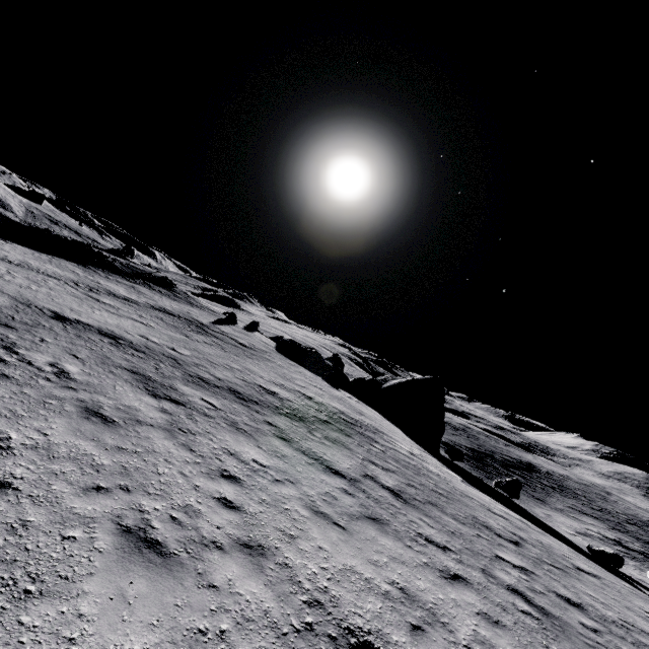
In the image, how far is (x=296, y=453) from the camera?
419 inches

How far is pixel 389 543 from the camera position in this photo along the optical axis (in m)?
7.79

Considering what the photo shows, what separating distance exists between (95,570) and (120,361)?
913 cm

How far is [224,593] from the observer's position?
4.56m

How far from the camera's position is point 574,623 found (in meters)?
7.81

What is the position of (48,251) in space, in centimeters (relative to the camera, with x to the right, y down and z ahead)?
(-2792, -732, 3278)

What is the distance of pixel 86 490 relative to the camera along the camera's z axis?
5.28m

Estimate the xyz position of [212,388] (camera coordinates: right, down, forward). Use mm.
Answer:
(-4654, 2674, 13477)

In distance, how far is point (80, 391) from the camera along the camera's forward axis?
8.34 metres

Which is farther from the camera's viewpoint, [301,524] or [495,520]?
[495,520]

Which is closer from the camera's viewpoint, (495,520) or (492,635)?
(492,635)

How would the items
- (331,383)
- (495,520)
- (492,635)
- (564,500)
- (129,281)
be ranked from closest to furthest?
(492,635) → (495,520) → (331,383) → (129,281) → (564,500)

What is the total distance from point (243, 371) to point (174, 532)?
14.0 metres

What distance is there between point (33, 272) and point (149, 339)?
1089 cm

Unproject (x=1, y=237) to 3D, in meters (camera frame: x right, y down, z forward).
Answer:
(-29.02, -7.79, 29.16)

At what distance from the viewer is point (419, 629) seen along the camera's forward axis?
5.52m

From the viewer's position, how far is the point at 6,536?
4.00 meters

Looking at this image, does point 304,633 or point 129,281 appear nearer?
point 304,633

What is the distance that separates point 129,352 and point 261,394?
5.97 metres

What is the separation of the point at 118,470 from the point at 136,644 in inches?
128

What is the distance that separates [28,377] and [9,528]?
16.8ft

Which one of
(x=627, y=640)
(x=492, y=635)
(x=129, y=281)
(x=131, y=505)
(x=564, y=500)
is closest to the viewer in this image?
(x=131, y=505)

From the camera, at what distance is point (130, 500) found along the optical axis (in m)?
5.48
